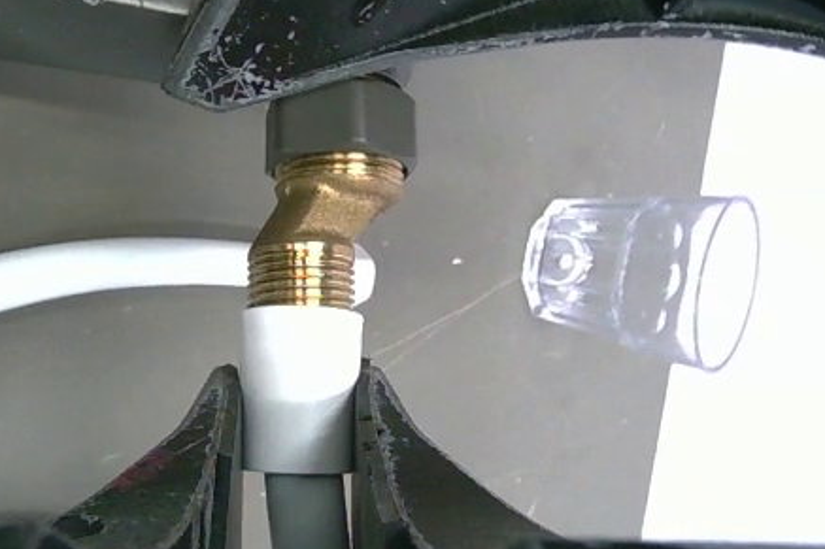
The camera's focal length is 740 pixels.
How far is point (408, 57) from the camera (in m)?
0.127
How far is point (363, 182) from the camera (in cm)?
13.1
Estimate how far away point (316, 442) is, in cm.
12.5
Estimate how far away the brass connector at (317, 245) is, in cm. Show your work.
Physical size ≈ 2.8 cm
Opposite edges: (298, 304), (348, 154)
Apparent size = √((348 − 298)² + (304 − 154)²) = 158 px
Depth = focal length × physical size ÷ apparent size = 740 × 2.8 ÷ 158 = 13.1 cm
